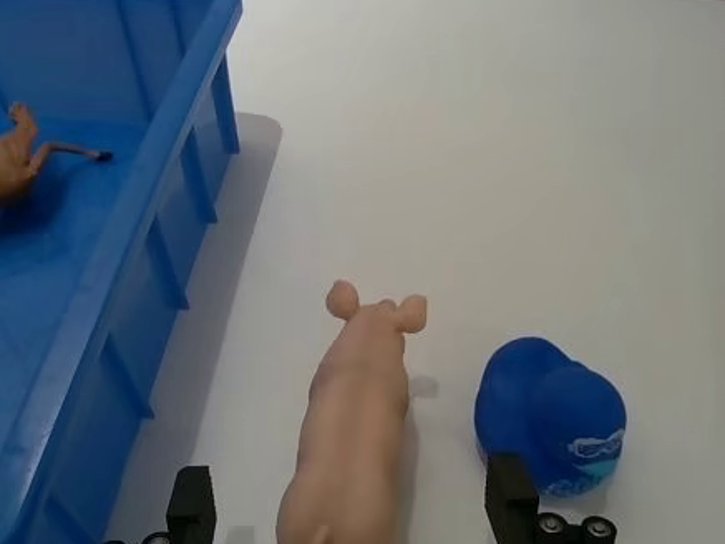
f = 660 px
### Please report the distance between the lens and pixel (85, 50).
29.1cm.

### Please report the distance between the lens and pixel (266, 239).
27.4cm.

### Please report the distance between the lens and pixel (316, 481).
16.6cm.

